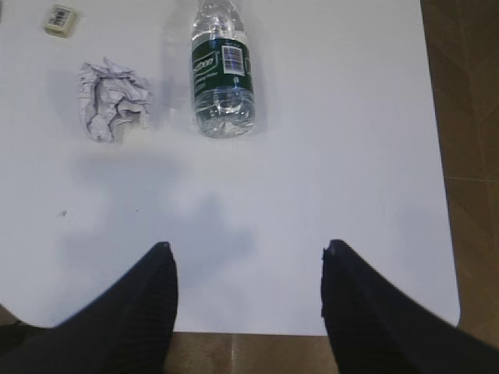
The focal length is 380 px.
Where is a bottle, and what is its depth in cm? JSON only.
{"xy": [222, 74], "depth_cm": 36.3}
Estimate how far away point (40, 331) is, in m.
0.325
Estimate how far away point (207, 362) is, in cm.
34.6
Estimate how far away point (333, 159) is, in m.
0.416
